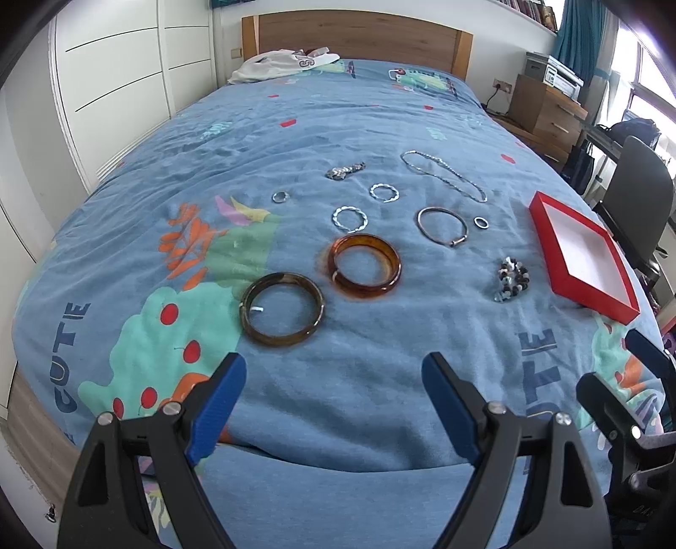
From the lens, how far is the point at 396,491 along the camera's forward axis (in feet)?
0.45

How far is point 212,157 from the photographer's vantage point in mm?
396

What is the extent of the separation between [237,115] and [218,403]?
28.33 inches

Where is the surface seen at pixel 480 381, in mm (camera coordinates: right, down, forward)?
(126, 85, 188)

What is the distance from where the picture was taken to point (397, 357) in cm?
20.1

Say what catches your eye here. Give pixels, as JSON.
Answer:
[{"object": "dark bangle", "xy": [282, 309]}]

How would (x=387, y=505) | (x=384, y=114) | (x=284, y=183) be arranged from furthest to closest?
(x=384, y=114)
(x=284, y=183)
(x=387, y=505)

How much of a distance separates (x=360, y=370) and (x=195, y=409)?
0.14 m

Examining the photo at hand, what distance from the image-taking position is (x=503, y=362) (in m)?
0.20

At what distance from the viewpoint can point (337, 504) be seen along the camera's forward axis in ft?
0.43

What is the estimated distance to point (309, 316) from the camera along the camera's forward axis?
8.86 inches

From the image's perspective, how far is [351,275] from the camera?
10.01 inches

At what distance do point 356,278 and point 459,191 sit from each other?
233mm

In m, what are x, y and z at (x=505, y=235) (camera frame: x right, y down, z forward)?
(0.229, -0.066, 0.291)

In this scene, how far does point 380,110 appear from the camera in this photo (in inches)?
23.46

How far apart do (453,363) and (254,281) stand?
0.20m

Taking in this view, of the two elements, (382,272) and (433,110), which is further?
(433,110)

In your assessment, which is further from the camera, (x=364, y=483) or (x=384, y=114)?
(x=384, y=114)
